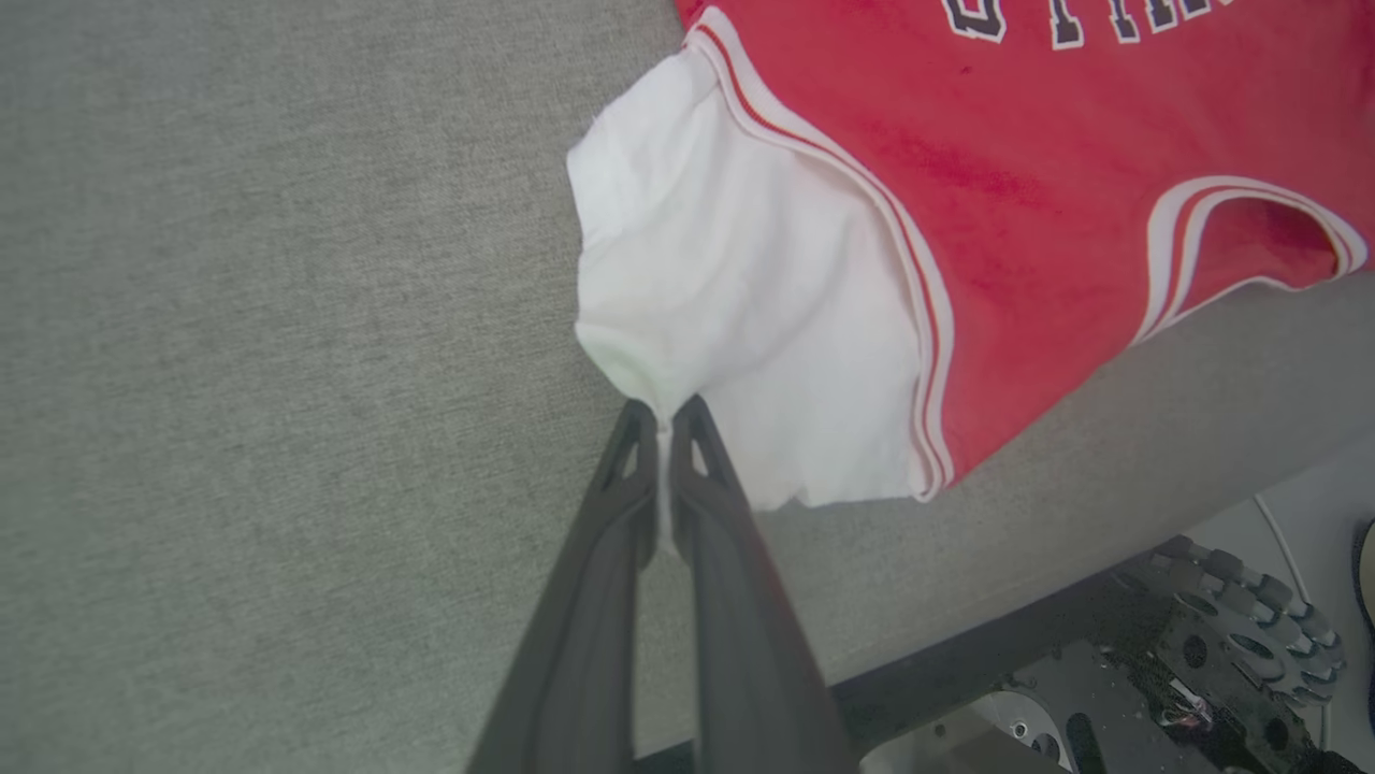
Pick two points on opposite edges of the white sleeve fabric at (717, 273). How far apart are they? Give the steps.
Physical span ≈ 12.9 cm
Edges: (571, 151), (910, 434)
Span in pixels = √((910 - 571)² + (434 - 151)²) = 442 px
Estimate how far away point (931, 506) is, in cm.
17.1
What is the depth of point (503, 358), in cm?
14.9
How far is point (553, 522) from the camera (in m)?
0.15
